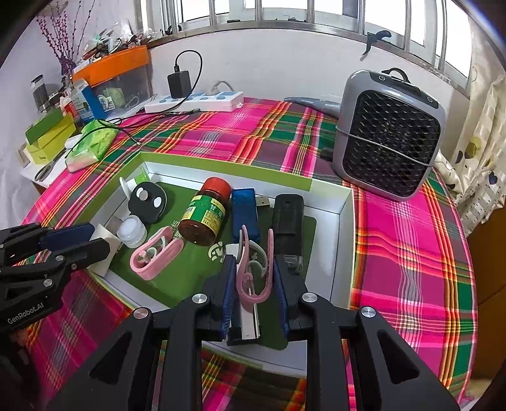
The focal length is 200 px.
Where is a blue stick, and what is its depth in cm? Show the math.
Position in the image: (245, 212)
Endpoints: (231, 215), (257, 215)
Apparent span = 257 − 231 = 26 px
True span ≈ 2.1 cm
Distance = focal length × true span / apparent span = 200 × 2.1 / 26 = 16.2 cm
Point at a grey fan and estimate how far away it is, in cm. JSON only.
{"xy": [391, 142], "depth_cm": 14.2}
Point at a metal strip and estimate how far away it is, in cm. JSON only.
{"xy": [250, 319], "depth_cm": 11.0}
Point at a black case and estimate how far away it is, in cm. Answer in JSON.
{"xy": [288, 221], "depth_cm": 14.6}
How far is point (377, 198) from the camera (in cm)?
18.9
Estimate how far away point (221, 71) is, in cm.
46.9
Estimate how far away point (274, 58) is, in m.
0.409
